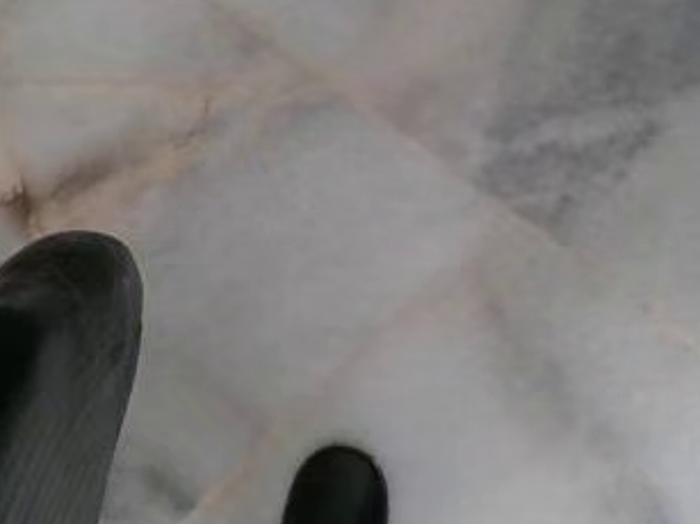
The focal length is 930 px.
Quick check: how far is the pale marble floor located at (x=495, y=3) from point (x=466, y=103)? The pale marble floor located at (x=495, y=3) and point (x=466, y=103) are 8.3 cm apart.
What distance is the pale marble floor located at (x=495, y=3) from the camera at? The estimated depth of the pale marble floor located at (x=495, y=3) from the camera is 69.0 cm.
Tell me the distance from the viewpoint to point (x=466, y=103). The z-distance from the camera to point (x=466, y=103) is 68.0 cm.
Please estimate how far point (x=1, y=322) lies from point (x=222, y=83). The vector from point (x=1, y=322) to point (x=222, y=83) has a length of 64.1 cm.
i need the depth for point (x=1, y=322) From where the picture was taken, point (x=1, y=322) is about 7.4 cm away.
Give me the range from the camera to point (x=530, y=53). Point (x=530, y=53) has a depth from the camera of 68.2 cm.
